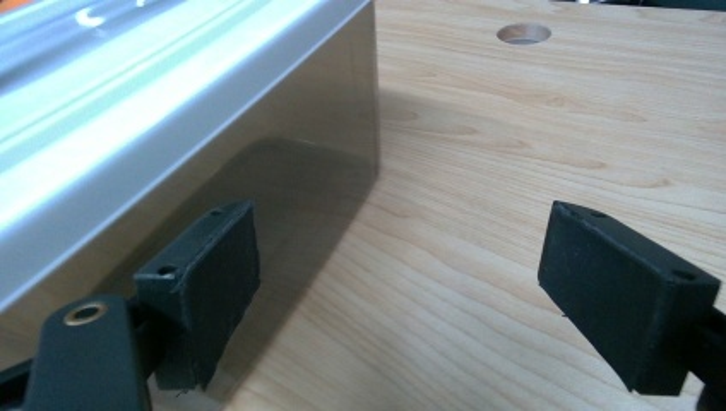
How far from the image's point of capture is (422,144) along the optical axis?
271mm

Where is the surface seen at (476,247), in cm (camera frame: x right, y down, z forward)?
(6.3, 2.3, 20.4)

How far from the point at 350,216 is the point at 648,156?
0.620 ft

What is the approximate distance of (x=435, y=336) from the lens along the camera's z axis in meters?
0.174

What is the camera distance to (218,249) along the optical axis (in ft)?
0.250

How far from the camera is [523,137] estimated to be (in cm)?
25.9

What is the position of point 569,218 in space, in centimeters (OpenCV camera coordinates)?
(4.9, 0.3, 8.7)

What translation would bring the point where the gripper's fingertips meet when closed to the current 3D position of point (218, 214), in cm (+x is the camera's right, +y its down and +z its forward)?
(-4.3, -0.4, -2.5)

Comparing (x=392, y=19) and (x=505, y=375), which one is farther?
(x=392, y=19)

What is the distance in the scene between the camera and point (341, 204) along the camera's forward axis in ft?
0.793

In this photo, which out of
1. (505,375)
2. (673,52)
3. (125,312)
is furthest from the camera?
(673,52)

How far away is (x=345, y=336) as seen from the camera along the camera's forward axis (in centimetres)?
18.1

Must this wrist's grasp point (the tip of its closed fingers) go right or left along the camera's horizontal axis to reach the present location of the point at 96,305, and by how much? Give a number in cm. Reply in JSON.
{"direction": "left", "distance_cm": 5.5}

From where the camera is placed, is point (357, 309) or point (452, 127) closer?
point (357, 309)

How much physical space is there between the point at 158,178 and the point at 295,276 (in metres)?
0.103

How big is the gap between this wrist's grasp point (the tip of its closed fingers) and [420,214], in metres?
0.116

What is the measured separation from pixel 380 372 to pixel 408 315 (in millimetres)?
30

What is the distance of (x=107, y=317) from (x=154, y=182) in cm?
7.2

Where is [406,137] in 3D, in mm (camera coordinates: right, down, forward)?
(33, -50, 279)

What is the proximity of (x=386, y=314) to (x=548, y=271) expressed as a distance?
10.4 cm

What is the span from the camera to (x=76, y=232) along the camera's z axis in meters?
0.093

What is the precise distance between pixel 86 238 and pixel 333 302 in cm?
12.4

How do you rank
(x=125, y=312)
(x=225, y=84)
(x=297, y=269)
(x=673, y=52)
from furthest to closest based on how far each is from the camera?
(x=673, y=52) → (x=297, y=269) → (x=225, y=84) → (x=125, y=312)

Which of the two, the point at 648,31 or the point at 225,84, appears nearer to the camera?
the point at 225,84

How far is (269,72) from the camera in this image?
152mm

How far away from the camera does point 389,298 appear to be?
19.1 cm

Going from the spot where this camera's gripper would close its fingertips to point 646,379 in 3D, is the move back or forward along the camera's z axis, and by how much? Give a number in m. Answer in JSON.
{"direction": "back", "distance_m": 0.044}
